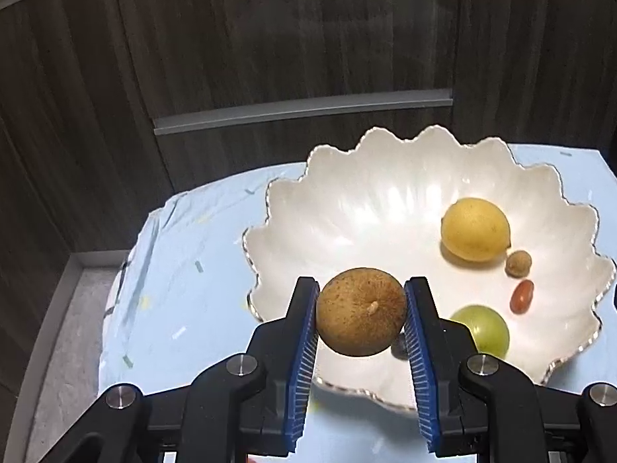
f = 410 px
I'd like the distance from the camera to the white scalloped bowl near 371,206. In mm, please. Approximately 391 millimeters.
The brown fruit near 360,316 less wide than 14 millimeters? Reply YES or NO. NO.
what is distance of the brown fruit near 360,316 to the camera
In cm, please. Approximately 10.1 centimeters.
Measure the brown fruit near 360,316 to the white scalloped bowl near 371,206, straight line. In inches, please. Approximately 11.5 inches.
